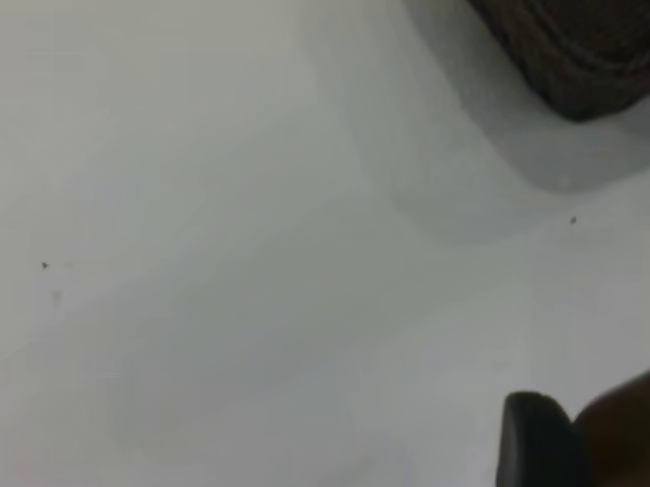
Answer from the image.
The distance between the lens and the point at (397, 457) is 42.1 centimeters.
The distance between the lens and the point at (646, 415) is 42.0 centimeters.
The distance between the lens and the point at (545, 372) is 42.9 centimeters.
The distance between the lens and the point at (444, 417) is 42.6 centimeters.
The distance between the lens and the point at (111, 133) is 51.0 centimeters.
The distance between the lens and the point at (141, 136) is 50.7 centimeters.
